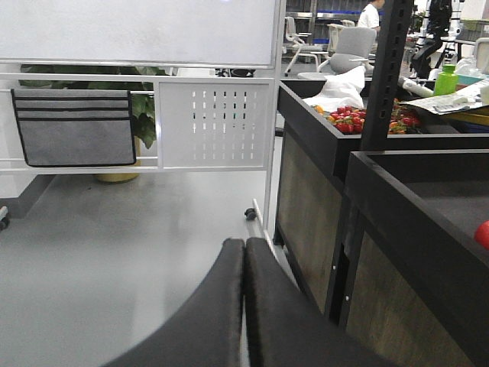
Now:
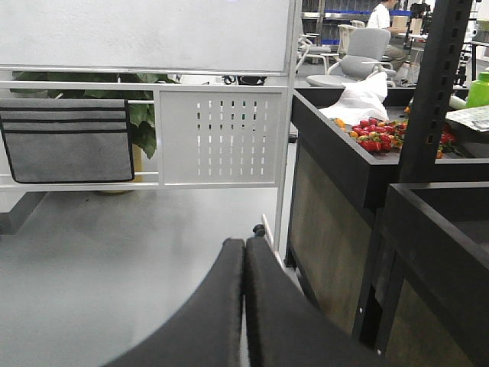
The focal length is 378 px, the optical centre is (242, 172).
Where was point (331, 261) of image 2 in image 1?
[312, 231]
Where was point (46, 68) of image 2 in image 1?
[57, 61]
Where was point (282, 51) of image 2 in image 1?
[268, 46]
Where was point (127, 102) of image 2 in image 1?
[129, 92]
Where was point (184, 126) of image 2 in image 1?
[181, 114]
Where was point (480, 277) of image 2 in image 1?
[408, 210]
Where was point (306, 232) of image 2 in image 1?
[291, 209]
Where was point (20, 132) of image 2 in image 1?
[33, 120]
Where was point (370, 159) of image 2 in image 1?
[339, 135]
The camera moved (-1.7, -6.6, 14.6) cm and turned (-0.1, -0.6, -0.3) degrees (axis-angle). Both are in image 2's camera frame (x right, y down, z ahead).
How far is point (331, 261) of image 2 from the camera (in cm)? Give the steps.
In image 1: (312, 231)
Lens distortion: small
Without the rotation = (312, 231) rotated by (0.1, 0.6, 0.3) degrees = (316, 231)
Disparity in y = 231 - 261 = -30 px
Pixels from centre = 231 - 172 = 59 px
Depth = (focal length * move down - pixels from centre * move ahead) / disparity = (378 * (-6.6) - 59 * 14.6) / (-30) = (-2494.8 - 861.4) / (-30) = -3356.2 / (-30) = 111.9 cm
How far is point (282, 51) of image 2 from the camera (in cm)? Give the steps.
In image 1: (268, 46)
Lens distortion: small
Without the rotation = (268, 46) rotated by (0.1, 0.6, 0.3) degrees = (273, 45)
Disparity in x = 273 - 282 = -9 px, too small to triangulate
Estimated depth ~ 124.7 cm
